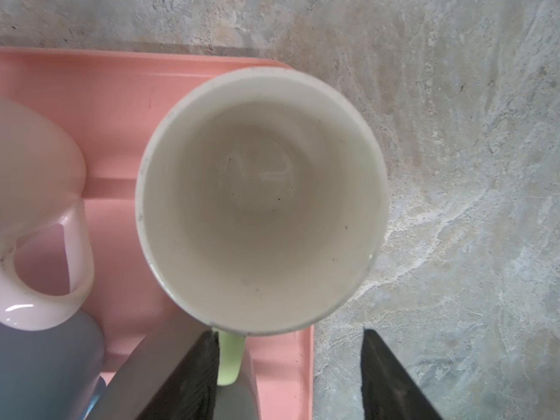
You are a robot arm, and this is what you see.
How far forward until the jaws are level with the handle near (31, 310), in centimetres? about 1.1 cm
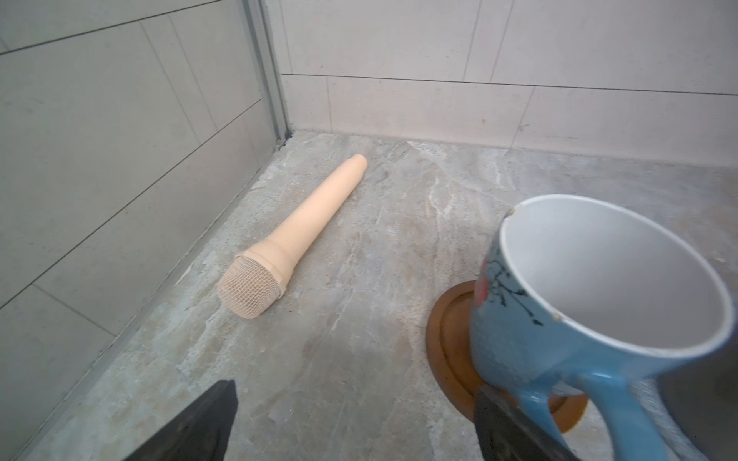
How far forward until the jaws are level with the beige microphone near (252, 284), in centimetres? about 10.2 cm
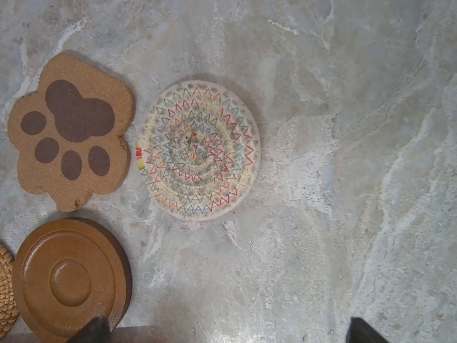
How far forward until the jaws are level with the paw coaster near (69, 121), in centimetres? about 16.3 cm
